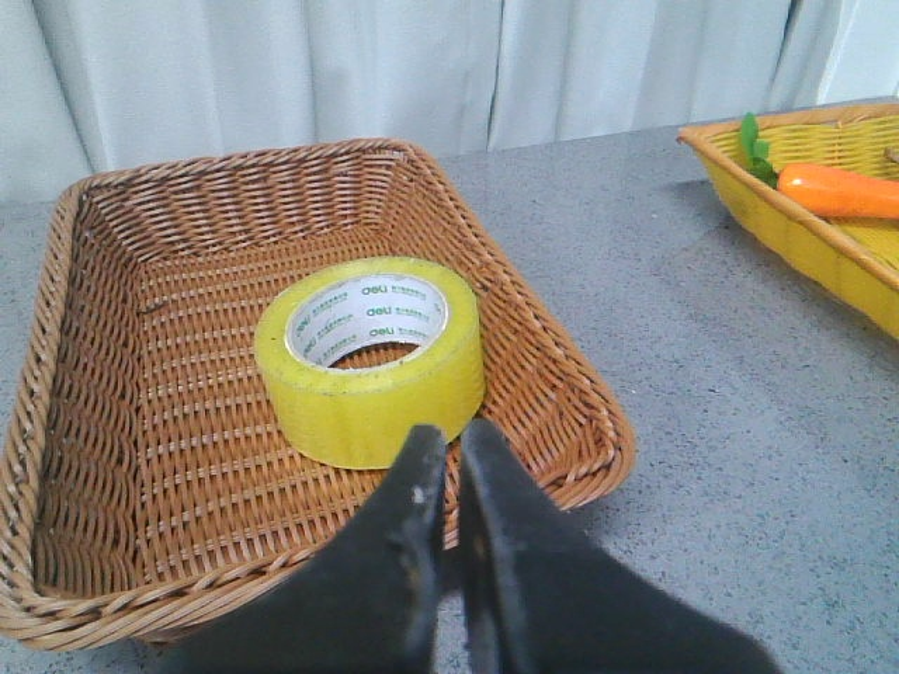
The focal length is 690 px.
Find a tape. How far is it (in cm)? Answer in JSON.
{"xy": [344, 417], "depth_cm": 30.4}
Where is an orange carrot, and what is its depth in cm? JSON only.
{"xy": [832, 193], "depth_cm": 52.2}
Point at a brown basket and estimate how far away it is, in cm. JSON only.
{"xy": [160, 504], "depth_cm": 31.4}
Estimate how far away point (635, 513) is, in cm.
33.4
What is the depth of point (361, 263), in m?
0.377
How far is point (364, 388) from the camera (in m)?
0.298
